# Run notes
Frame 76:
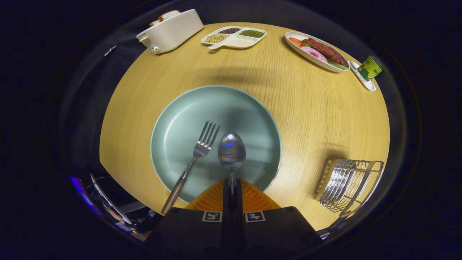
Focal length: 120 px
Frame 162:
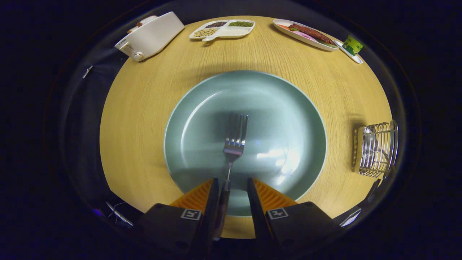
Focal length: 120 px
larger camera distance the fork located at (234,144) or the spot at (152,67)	the spot at (152,67)
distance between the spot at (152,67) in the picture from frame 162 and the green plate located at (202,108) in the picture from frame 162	218 mm
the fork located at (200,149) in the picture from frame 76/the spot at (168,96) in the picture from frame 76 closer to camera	the fork located at (200,149) in the picture from frame 76
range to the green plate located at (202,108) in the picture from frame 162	155 mm
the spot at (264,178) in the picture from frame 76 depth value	152 mm
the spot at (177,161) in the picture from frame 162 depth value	142 mm
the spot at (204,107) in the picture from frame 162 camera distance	155 mm
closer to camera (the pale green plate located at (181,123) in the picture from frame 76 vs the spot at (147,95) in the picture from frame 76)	the pale green plate located at (181,123) in the picture from frame 76
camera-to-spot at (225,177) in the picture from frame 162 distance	146 mm
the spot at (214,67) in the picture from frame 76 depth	205 mm
